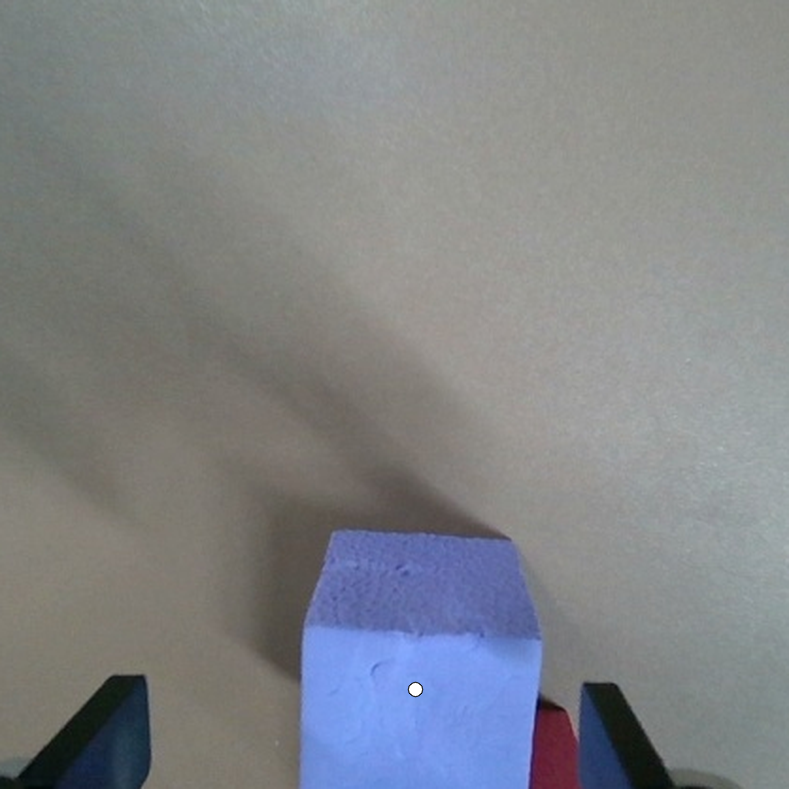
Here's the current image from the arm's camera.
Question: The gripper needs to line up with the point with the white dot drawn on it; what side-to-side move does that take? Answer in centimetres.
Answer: 1.1 cm right.

